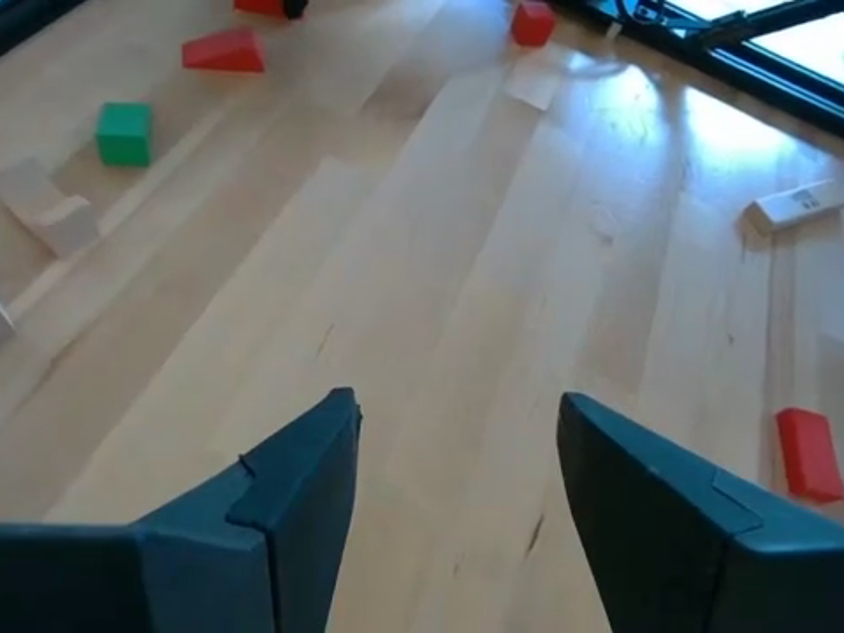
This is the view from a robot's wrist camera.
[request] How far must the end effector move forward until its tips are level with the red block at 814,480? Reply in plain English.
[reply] Projected onto the approach axis, the distance from the fingertips to the red block at 814,480 comes to 9.0 in.
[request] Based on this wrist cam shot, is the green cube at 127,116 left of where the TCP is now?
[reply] Yes.
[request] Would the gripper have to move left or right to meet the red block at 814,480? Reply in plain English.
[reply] Compared with the jaws, the red block at 814,480 is off to the right.
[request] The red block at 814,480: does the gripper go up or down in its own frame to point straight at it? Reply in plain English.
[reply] In the end effector's frame, the vertical direction toward the red block at 814,480 is down.
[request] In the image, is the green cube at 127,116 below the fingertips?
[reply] No.
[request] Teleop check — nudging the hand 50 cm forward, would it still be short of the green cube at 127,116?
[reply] No.
